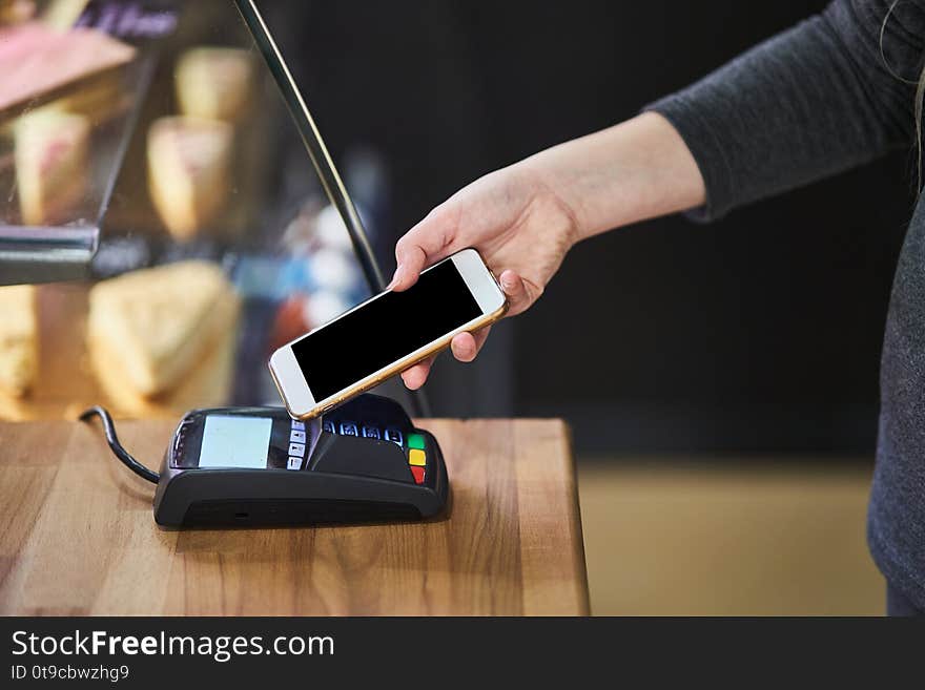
Which one's nearer, the baked good located at (160, 322) or the white smartphone? Tell me briefly. -> Pretty sure it's the white smartphone.
What's the difference between how far point (156, 205) is and how far the payment terminal located at (293, 466) is from the camera? Tell me briefly. -> 26.3 cm behind.
Point (546, 556) is how far from the camera? Tell me briefly. -> 92.3 cm from the camera.
How far does the black cord lie from the point of view of this shot? Tell me briefly. -> 100.1 cm, roughly.
Estimate the camera's range to point (443, 229). Tell me briefly. -> Maybe 101.7 cm.
Estimate the true distance between point (546, 556) and the baked good located at (160, 322). Tell me briefly. -> Roughly 46.3 cm.
How far away from the viewer does point (531, 432) sit? Tell me briefly. -> Estimated at 105.6 cm.
